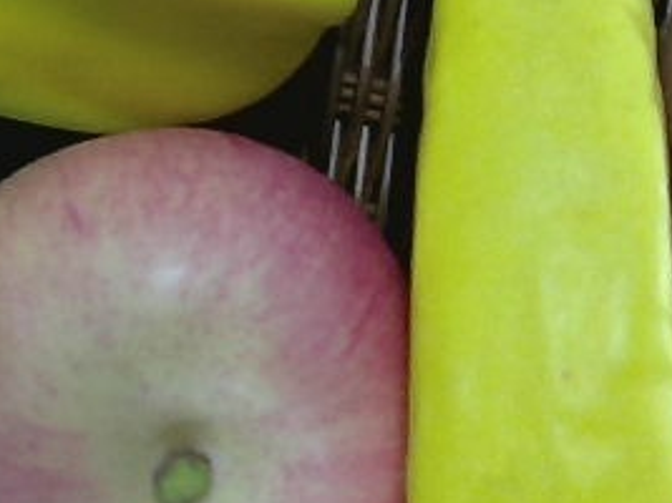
distance camera the spot at pixel 408,114 -> About 22.5 centimetres.
how far is the spot at pixel 210,501 from the spot at pixel 403,23 in real life -> About 10.5 centimetres.
The spot at pixel 474,411 vs the spot at pixel 403,23: is the first one farther from the camera? -> Nope.
Is the spot at pixel 650,330 less than 35 centimetres from the camera? -> Yep.
The spot at pixel 210,501 is how far from the camera? -> About 15.5 centimetres.
What's the camera's distance to the spot at pixel 353,320? -> About 15.6 centimetres.
From where this photo was taken, how far away is the spot at pixel 489,310? -> About 14.7 centimetres.
